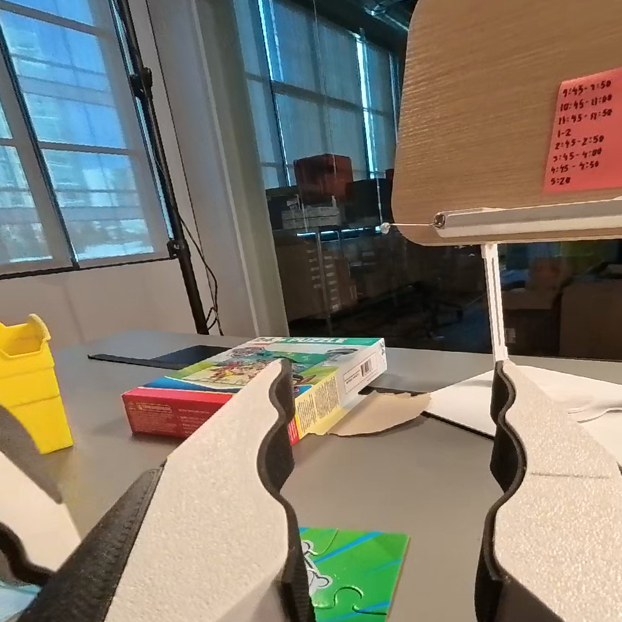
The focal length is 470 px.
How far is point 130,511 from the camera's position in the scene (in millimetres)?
83

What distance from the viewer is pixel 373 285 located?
469.5cm

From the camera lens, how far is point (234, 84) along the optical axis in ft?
12.776

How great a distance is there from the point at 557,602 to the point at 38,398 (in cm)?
46.8

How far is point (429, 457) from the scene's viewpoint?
1.084 feet

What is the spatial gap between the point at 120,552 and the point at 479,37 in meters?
0.462

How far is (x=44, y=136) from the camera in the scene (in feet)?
10.967

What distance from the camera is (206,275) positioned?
4.008m

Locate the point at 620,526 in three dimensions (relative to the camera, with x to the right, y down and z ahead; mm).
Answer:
(51, 36, 65)

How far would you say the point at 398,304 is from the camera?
4673 millimetres

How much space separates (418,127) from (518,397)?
40.2 centimetres

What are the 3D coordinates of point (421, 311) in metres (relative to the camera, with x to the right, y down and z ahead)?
(1.061, 0.027, 4.373)

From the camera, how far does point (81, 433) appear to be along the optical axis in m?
0.496

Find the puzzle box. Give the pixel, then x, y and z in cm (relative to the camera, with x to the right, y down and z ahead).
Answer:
[200, 395], at (-9.6, 8.0, 43.3)
